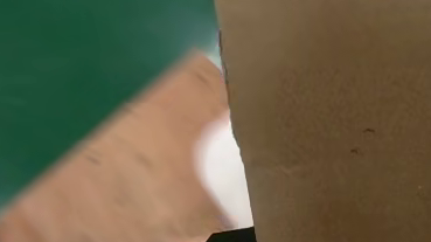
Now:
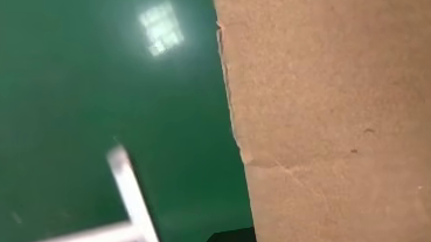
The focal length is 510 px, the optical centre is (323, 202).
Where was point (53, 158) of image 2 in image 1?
out of view
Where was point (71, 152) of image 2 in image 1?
out of view
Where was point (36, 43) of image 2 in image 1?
out of view
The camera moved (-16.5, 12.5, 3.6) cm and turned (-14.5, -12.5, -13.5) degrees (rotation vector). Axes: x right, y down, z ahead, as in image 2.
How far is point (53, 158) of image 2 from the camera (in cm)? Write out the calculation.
In image 1: out of view, so can't triangulate
Estimated depth: about 78.6 cm
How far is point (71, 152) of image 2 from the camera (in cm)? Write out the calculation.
In image 1: out of view, so can't triangulate
Estimated depth: about 77.2 cm
